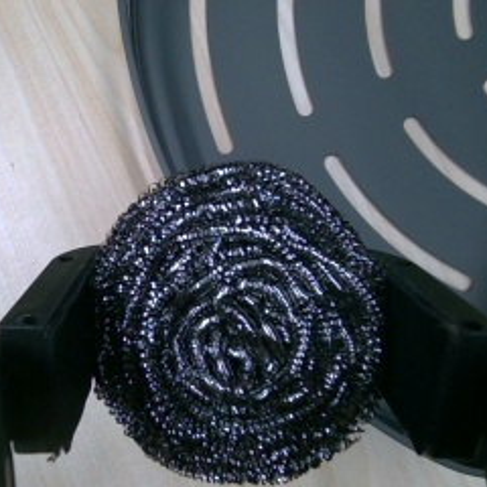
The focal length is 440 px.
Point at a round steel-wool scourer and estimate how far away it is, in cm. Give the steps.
Pixel: (236, 283)
Endpoints: (99, 325), (383, 320)
Size in pixels = sqrt((383 - 99)**2 + (325 - 320)**2) = 284 px
True size ~ 4.5 cm
Distance = focal length * true size / size in pixels = 440 * 4.5 / 284 = 7.0 cm
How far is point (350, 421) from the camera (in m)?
0.068
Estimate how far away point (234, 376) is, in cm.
6.5
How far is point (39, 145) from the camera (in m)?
0.203
